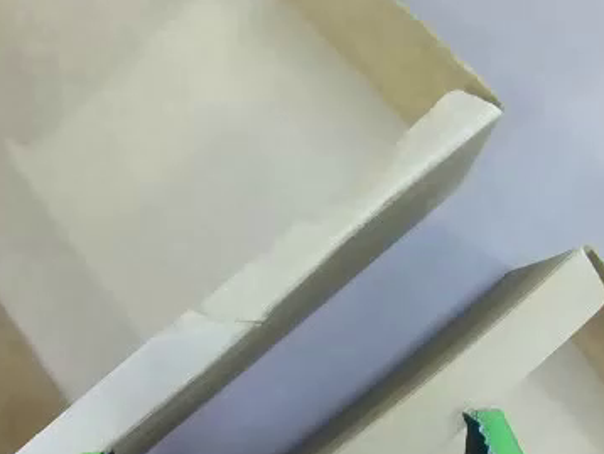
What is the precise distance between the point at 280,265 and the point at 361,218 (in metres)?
0.02

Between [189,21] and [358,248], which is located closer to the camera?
[358,248]

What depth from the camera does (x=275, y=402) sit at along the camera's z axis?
0.24 meters

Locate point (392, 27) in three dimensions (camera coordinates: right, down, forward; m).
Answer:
(0.028, -0.062, 0.182)

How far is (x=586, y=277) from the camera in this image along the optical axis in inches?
6.02

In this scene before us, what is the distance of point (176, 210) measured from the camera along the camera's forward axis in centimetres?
25.1

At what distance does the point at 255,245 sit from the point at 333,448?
0.11m

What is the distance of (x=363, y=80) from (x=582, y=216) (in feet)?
0.35

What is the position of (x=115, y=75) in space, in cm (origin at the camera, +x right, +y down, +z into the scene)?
(-8.3, -7.0, 26.2)

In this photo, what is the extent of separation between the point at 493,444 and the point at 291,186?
15.1 centimetres

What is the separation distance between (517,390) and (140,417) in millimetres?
150

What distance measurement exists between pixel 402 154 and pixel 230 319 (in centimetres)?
6.3

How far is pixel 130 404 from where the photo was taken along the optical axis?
15.4cm

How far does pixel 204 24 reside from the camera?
262mm

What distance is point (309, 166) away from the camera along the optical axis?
0.25 meters

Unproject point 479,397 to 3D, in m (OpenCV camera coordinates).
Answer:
(0.046, 0.043, 0.150)

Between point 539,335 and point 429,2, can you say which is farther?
point 429,2

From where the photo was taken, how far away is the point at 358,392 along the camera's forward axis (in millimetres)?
235

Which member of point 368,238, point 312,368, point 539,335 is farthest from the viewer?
point 312,368

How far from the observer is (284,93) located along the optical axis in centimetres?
25.4

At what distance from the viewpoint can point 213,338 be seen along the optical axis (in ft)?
0.51

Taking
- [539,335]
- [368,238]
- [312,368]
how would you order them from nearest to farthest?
[539,335], [368,238], [312,368]
